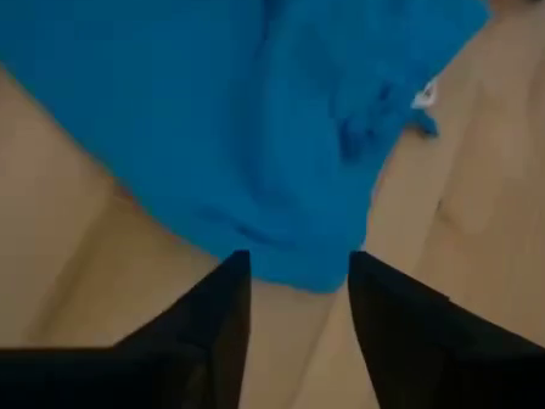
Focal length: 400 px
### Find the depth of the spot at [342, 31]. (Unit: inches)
I'd estimate 9.0 in.

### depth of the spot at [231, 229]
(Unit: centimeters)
It's 20.3 cm away.

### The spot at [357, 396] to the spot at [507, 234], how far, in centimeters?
Somewhere around 16.3 cm.

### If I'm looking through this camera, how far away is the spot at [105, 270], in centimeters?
Close to 18.5 cm.

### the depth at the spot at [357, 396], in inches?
9.1 in from the camera.

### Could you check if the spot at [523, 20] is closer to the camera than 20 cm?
No

